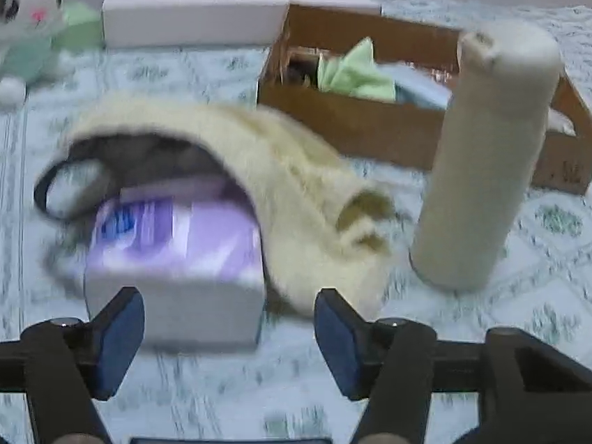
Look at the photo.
Prompt: Using a heat-style depth colormap where near is light and far is dark, would the purple tissue pack at (177,269) or the white bunny plush at (13,4) be the lighter patch? Answer the purple tissue pack at (177,269) or the white bunny plush at (13,4).
Response: the purple tissue pack

Prompt: If the photo is revealed on screen with a downward wipe, which of the purple tissue pack at (177,269) or the dark mask at (121,157) shows up first?
Response: the dark mask

Prompt: With a dark bar growing down from the image's top, would the white bunny plush at (13,4) stay uncovered longer than the purple tissue pack at (177,269)?
Response: no

Prompt: With pixel x growing to the right, is the x of the dark mask at (121,157) minus the x of the cream bottle at (491,157) negative or positive?
Response: negative

Prompt: Listing the purple tissue pack at (177,269) and the white bunny plush at (13,4) by position from left to right, someone accidentally reversed the order. Which ended up last, the white bunny plush at (13,4) or the purple tissue pack at (177,269)?
Response: the white bunny plush

Prompt: Suppose a coordinate system puts the cream bottle at (491,157) at a higher x than the dark mask at (121,157). Toward which image side, right or left, does x increase?
Response: right

